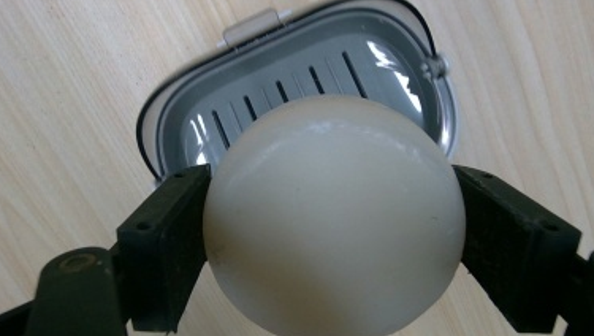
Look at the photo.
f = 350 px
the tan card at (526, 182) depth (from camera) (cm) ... tan card not found
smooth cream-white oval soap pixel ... (336, 219)
